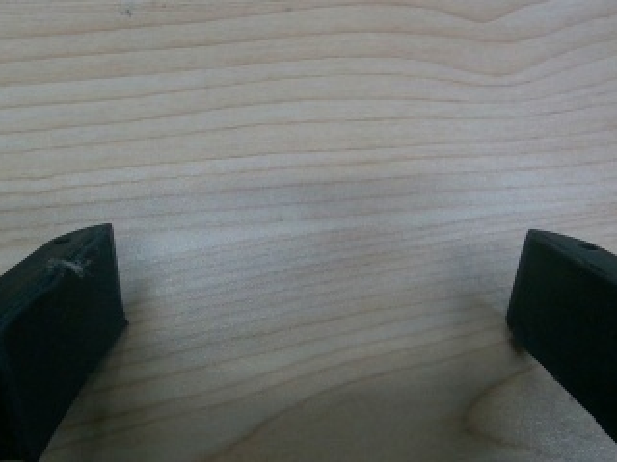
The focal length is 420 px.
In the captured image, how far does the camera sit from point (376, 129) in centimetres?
12.3

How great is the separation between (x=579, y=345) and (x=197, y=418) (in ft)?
0.24

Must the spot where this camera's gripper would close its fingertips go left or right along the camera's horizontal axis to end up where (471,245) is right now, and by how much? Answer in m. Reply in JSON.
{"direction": "right", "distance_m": 0.040}

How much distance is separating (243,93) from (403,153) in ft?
0.17

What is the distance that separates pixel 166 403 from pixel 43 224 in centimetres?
5.6

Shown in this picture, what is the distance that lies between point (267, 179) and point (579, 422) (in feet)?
0.29

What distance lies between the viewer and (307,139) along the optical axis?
120 millimetres

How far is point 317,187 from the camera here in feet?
0.37

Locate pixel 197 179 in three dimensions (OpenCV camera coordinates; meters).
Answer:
(-0.030, -0.014, 0.111)

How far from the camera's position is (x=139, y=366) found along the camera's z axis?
0.09 metres

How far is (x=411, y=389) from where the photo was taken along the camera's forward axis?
0.303 ft

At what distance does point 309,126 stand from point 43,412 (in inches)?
3.69

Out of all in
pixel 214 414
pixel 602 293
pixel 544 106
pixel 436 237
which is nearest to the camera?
pixel 602 293

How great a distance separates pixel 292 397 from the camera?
0.295 feet

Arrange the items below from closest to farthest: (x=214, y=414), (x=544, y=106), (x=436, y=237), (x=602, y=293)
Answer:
1. (x=602, y=293)
2. (x=214, y=414)
3. (x=436, y=237)
4. (x=544, y=106)

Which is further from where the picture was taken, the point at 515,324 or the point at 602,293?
the point at 515,324

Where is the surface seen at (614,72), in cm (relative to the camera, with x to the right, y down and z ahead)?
(9.6, -5.0, 13.9)

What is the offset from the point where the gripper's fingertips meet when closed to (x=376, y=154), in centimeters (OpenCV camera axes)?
(1.8, -2.9, 0.5)

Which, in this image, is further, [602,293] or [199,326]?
[199,326]

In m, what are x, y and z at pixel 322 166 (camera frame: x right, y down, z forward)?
(0.004, -0.018, 0.116)

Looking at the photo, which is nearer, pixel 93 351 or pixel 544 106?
pixel 93 351

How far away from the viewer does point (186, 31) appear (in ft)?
0.44

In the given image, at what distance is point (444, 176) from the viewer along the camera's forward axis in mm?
117

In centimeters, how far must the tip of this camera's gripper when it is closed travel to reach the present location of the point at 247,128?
4.2

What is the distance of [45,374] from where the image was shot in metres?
0.06

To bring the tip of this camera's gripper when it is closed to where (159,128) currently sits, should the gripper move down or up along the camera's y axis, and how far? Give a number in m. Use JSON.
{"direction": "up", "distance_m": 0.037}

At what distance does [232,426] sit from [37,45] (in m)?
0.13
